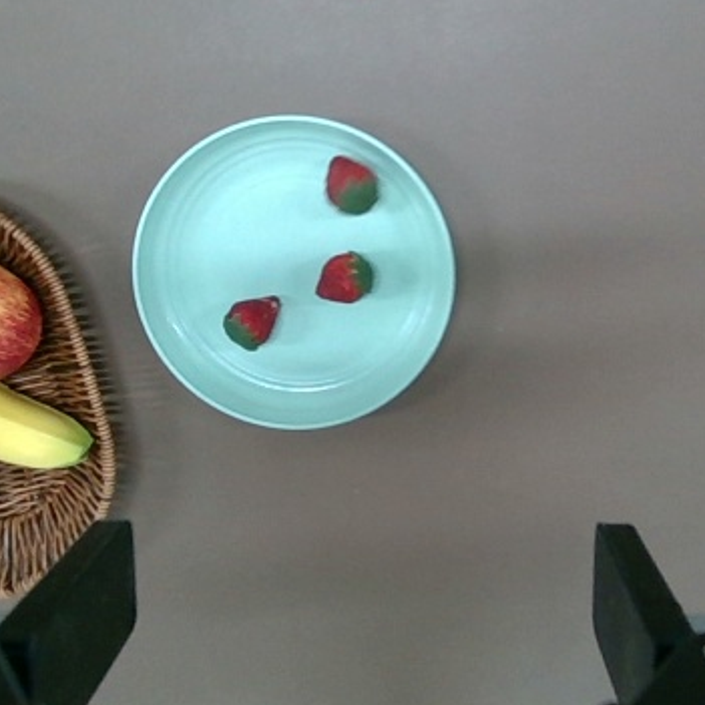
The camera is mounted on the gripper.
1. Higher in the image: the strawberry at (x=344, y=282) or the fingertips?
the strawberry at (x=344, y=282)
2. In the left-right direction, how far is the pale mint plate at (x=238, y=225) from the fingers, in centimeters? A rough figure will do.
left 10 cm
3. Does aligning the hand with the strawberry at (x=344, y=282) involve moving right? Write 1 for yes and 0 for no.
0
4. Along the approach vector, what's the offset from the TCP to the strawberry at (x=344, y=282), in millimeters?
approx. 300 mm
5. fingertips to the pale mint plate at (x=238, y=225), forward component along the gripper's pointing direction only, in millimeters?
approx. 329 mm
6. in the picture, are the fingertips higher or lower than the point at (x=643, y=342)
lower
